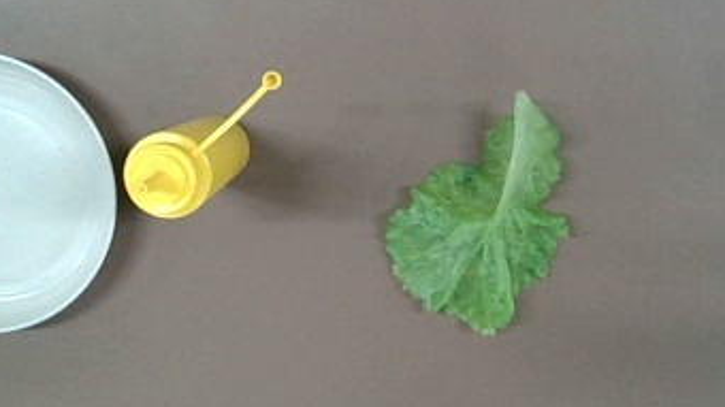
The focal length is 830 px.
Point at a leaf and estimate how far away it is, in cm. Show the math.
Position in the image: (474, 237)
Edge pixels: (417, 300), (559, 158)
Size in the image = √((559 - 417)² + (300 - 158)²) = 201 px
Real size ≈ 14.0 cm
Distance = focal length × real size / size in the image = 830 × 14.0 / 201 = 57.8 cm
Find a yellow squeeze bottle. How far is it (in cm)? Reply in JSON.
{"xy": [184, 163], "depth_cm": 43.1}
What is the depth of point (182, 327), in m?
0.600
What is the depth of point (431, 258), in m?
0.578
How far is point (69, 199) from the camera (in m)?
0.581
